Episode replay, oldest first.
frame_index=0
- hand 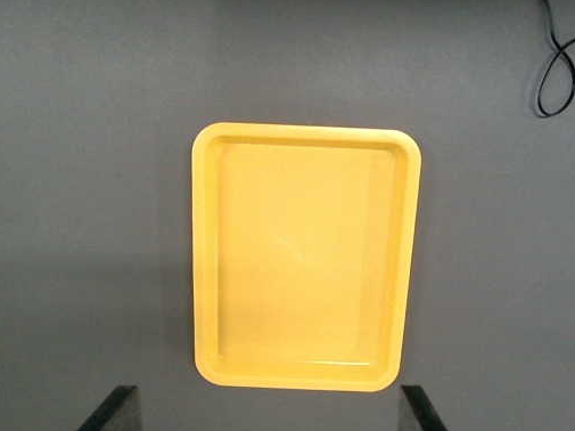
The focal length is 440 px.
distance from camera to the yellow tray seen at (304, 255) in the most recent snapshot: 56.1 centimetres
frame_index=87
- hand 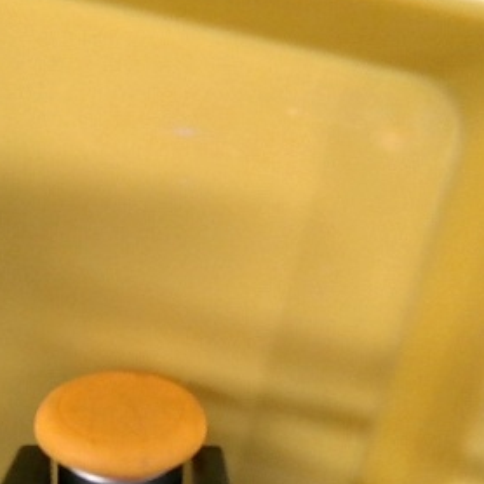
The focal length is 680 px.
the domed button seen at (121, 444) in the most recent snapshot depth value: 14.0 centimetres
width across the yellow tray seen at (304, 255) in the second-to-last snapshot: 26.6 centimetres
